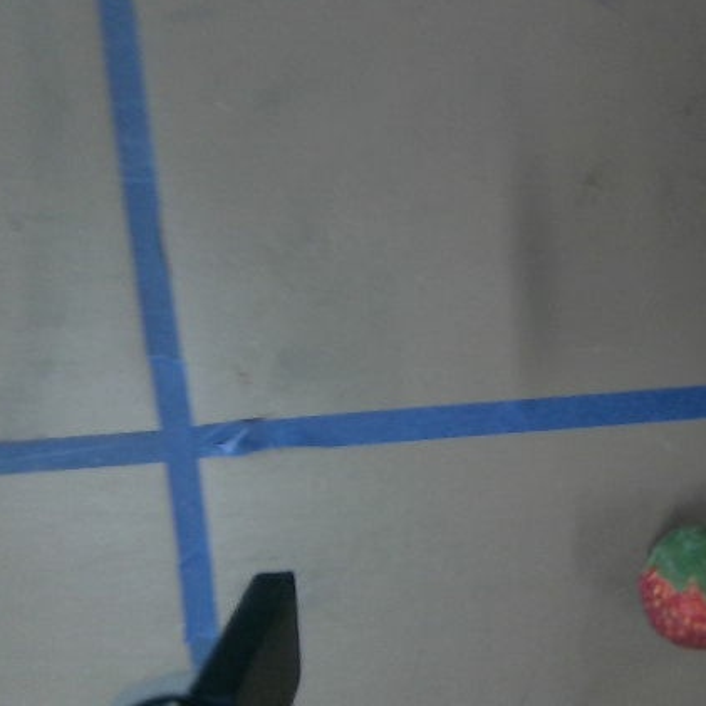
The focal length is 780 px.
sideways and up-down TCP shift to the blue tape at column 150, row 270 (centimeters)	left by 10.2, up by 6.1
lateral gap from the fingertips to the strawberry (centimeters)	right by 4.7
